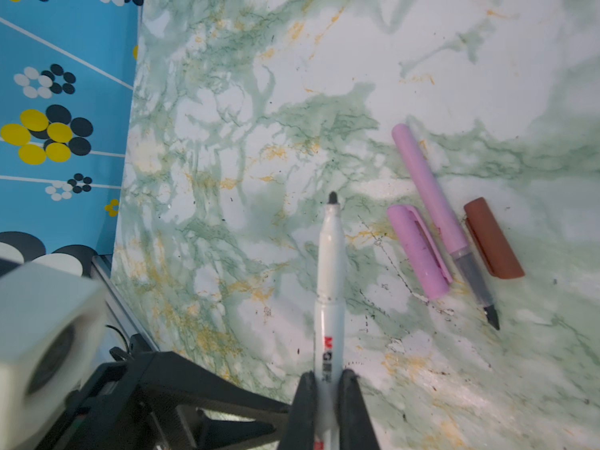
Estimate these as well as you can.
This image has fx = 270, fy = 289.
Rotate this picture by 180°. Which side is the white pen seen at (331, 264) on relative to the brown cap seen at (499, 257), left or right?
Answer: Right
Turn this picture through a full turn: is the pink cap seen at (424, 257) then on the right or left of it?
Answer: Right
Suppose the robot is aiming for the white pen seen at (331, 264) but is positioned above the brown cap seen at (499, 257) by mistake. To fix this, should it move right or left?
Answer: Left
